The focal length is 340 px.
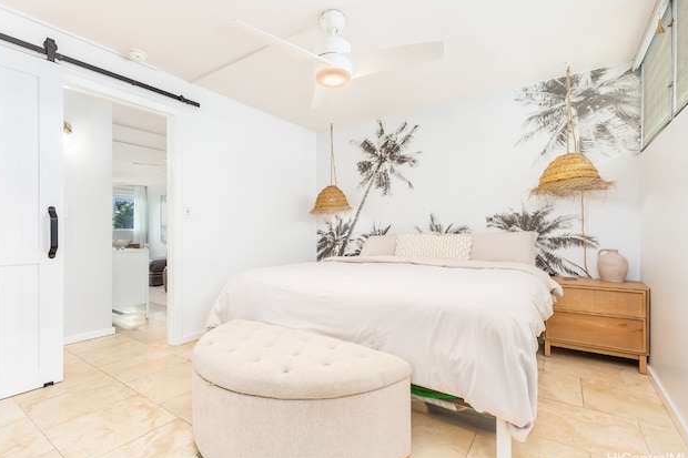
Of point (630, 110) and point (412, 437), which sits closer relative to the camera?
point (412, 437)

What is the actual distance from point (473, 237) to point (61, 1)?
3.41m

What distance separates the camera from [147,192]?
8583 mm

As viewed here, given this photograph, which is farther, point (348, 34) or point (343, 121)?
point (343, 121)

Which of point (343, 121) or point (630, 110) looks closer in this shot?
point (630, 110)

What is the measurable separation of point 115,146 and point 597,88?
587 cm

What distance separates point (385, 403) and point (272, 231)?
9.60 ft

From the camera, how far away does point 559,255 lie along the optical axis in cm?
305

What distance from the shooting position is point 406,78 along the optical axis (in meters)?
3.05

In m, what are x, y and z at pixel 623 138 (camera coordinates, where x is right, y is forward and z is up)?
(2.32, 2.82, 0.75)

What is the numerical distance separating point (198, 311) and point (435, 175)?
110 inches

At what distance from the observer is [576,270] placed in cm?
299

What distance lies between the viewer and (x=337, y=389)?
1.26 metres

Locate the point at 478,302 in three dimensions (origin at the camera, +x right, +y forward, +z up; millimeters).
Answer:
(568, 1431, -309)

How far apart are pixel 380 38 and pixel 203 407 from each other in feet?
7.97

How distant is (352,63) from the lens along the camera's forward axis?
1963 millimetres

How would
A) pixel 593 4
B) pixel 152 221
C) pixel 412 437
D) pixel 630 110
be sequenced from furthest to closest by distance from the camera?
pixel 152 221 > pixel 630 110 > pixel 593 4 > pixel 412 437

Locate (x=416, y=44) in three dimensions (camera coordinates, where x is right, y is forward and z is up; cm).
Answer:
(37, 174, 94)

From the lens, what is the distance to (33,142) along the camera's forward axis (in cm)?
214

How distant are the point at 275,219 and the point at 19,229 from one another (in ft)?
7.57

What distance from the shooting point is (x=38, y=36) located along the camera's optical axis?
2191 millimetres

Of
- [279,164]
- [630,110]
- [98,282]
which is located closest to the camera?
[630,110]

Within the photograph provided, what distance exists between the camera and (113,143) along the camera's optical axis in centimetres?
480
